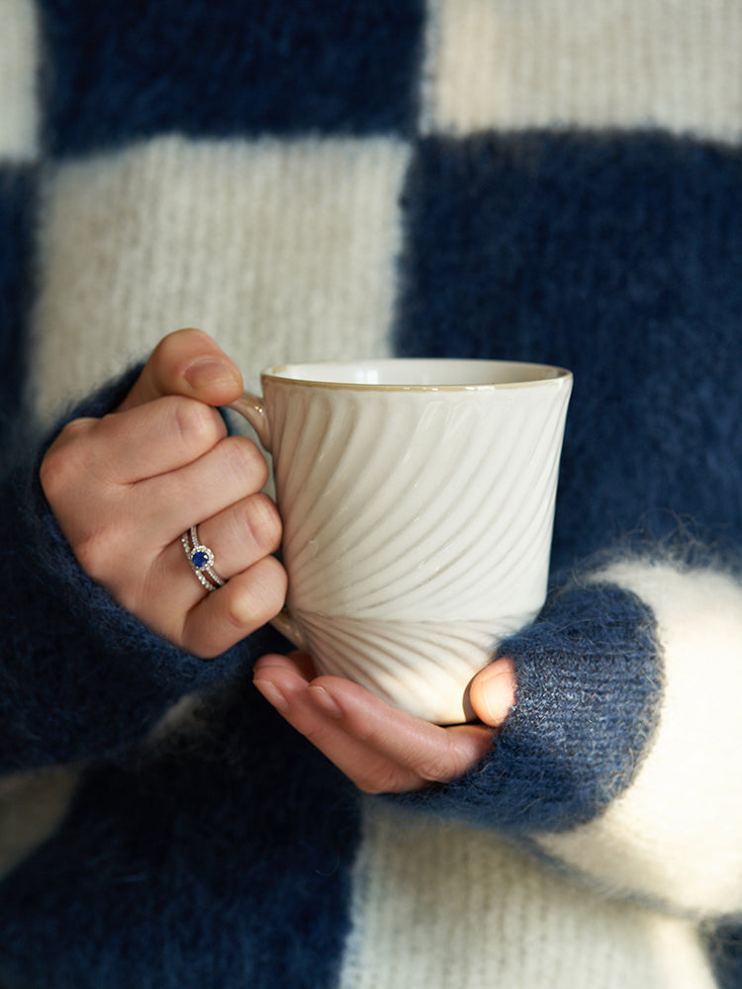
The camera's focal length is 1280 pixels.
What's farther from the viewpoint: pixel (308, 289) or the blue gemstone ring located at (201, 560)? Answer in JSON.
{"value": "pixel (308, 289)"}

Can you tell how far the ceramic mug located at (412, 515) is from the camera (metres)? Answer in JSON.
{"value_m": 0.349}

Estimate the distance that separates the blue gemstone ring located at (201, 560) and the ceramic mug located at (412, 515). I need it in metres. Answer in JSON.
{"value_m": 0.073}

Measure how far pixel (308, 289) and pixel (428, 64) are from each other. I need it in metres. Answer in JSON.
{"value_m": 0.105}

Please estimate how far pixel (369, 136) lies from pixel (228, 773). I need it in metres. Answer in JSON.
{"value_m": 0.265}

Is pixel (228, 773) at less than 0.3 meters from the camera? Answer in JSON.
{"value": false}

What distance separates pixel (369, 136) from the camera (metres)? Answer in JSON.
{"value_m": 0.532}

